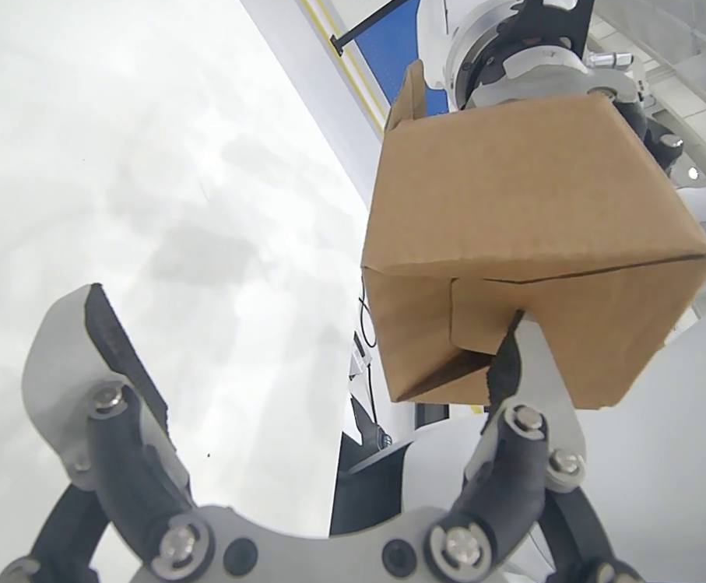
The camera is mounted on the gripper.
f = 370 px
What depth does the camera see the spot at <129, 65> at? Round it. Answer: That's 32 centimeters.
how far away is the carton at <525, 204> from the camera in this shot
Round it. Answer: I'd say 10 centimeters.
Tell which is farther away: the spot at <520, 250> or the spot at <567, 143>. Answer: My answer is the spot at <567, 143>.
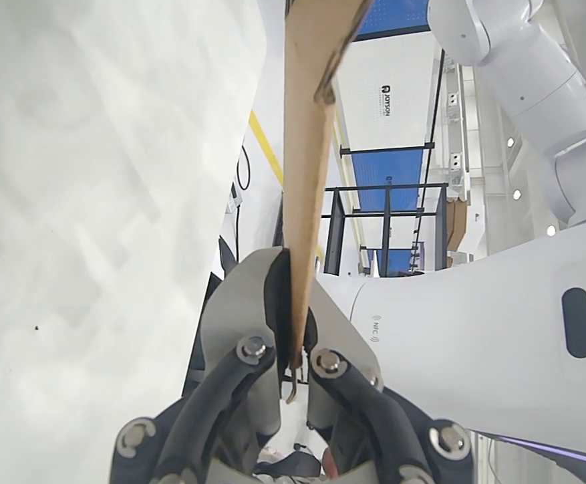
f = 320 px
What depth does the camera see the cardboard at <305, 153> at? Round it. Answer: That's 8 centimeters.
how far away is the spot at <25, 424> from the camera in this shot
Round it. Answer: I'd say 18 centimeters.
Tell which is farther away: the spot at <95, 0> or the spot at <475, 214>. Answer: My answer is the spot at <475, 214>.
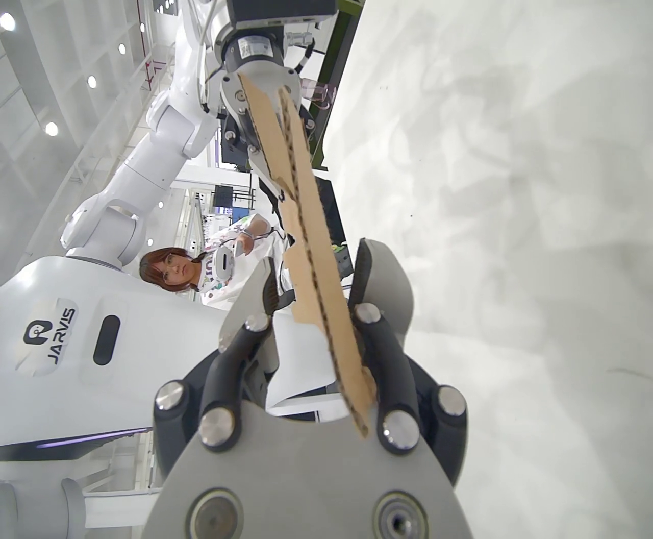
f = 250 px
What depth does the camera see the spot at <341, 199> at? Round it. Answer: That's 55 centimeters.
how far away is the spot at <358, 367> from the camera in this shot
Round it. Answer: I'd say 7 centimeters.
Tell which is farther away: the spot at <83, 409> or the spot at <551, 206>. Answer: My answer is the spot at <83, 409>.
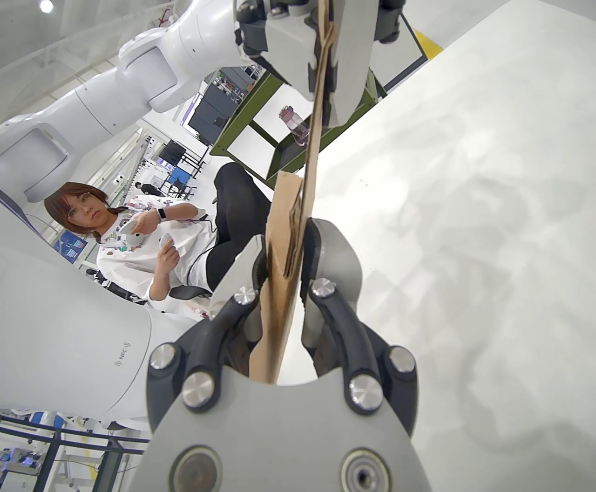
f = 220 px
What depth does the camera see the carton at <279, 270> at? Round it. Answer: That's 11 centimeters.
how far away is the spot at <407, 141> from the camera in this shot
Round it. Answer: I'd say 35 centimeters.
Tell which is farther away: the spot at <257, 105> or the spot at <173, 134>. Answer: My answer is the spot at <173, 134>.
